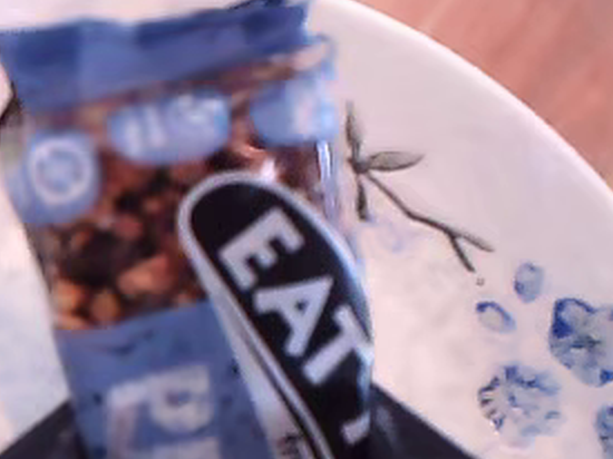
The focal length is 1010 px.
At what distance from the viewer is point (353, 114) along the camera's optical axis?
182 millimetres

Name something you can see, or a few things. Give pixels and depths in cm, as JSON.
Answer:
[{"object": "snackbar", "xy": [190, 391], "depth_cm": 11.1}]

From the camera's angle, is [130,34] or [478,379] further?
[478,379]

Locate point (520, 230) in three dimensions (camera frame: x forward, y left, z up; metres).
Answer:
(0.181, -0.037, 0.000)

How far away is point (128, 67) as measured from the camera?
0.106 m

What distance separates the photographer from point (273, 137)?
106 mm

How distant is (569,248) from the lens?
6.97 inches

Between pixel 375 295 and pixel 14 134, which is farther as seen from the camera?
pixel 375 295

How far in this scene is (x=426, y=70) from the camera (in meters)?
0.173

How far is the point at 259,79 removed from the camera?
10.5cm

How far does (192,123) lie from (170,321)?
2.2cm

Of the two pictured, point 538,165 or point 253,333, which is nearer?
point 253,333

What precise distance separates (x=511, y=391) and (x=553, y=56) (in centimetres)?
7.4

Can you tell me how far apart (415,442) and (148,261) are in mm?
36

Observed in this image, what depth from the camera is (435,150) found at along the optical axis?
181 millimetres

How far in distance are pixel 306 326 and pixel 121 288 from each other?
0.021 meters

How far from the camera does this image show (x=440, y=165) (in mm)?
182

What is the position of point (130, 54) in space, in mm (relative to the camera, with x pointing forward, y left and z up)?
(106, 19, 19)
